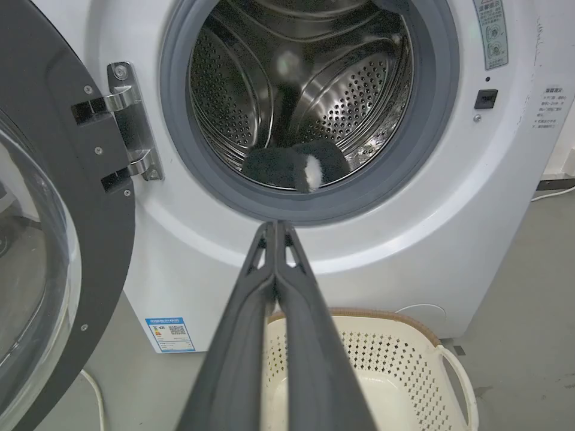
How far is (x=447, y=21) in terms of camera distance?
29.4cm

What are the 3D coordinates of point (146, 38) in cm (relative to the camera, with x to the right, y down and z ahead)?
(-14.8, -18.5, 28.9)

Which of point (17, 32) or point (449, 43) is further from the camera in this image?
point (449, 43)

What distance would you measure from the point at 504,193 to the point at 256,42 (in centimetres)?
54.0

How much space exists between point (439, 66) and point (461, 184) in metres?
0.160

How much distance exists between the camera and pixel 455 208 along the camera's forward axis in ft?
1.331

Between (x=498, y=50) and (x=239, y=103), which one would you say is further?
(x=239, y=103)

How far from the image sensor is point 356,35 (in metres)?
0.616

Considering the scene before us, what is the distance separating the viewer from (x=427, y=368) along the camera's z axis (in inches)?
18.20

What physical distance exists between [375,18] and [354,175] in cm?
37.8

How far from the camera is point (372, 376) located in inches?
21.50

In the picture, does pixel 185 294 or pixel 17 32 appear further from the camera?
pixel 185 294

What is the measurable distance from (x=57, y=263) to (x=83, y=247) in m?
0.037

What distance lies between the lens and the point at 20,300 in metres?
0.262

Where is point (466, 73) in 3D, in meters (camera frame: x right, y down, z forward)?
(0.199, -0.159, 0.325)

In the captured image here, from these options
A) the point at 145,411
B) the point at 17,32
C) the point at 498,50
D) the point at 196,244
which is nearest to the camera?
the point at 17,32

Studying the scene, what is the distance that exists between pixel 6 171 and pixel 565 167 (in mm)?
1413

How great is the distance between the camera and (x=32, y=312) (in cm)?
26.3

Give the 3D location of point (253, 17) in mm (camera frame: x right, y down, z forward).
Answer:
(-72, -412, 585)

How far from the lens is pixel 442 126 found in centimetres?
35.7

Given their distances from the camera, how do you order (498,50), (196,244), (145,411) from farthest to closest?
(145,411) > (196,244) > (498,50)

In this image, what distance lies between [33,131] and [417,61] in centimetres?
39.7

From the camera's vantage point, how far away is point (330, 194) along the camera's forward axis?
0.457 m
